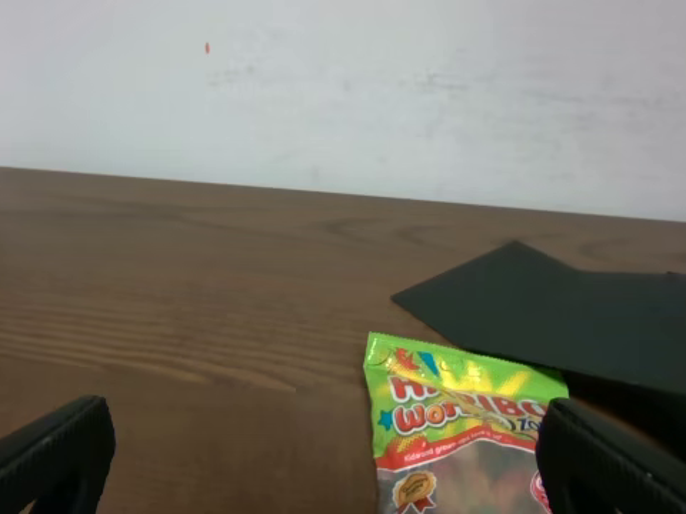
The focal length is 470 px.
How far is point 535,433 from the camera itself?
0.881 ft

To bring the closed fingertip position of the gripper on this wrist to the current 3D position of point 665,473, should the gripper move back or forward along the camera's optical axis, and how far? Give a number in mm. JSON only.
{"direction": "back", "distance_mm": 29}

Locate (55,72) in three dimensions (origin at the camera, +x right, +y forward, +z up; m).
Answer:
(-0.358, 0.556, 0.230)

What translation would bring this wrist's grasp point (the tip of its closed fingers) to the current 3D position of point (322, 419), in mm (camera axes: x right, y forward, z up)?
(-8, 204, -71)

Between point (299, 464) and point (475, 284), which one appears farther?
point (475, 284)

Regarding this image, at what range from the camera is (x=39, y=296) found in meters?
0.383

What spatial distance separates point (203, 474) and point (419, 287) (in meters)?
0.249

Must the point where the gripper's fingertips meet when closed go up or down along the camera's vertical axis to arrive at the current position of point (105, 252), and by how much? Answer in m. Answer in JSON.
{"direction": "up", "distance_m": 0.039}

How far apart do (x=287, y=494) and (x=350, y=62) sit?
0.454m

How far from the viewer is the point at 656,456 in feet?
0.231

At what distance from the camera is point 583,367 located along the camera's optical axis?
30.0 cm

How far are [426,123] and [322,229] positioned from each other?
18.6cm

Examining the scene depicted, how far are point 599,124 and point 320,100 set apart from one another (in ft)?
1.094

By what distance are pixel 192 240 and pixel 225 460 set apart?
271 millimetres

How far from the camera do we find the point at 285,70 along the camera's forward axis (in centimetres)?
54.3

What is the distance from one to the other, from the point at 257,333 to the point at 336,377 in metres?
0.076

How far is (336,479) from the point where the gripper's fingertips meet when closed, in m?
0.192

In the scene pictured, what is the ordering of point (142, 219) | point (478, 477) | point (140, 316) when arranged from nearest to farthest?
point (478, 477), point (140, 316), point (142, 219)

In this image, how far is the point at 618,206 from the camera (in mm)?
609

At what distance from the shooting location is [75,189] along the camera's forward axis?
0.571 m

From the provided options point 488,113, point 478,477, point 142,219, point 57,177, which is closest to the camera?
point 478,477

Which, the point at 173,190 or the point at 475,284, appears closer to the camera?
the point at 475,284

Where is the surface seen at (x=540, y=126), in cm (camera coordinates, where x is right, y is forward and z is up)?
(23.6, 56.5, 15.7)

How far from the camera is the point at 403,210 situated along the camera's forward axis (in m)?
0.581

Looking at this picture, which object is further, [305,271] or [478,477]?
[305,271]

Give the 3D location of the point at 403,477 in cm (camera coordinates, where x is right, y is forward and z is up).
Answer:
(3.3, 25.3, -12.0)

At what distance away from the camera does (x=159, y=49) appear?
21.21 inches
